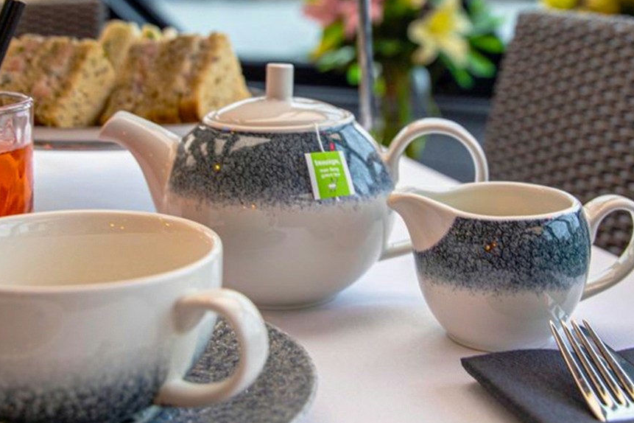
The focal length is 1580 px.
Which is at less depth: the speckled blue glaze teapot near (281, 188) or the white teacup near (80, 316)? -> The white teacup.
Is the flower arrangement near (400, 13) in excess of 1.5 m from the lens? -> Yes.
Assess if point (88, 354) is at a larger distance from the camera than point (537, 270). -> No.
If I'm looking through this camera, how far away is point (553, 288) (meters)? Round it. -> 0.65 m.
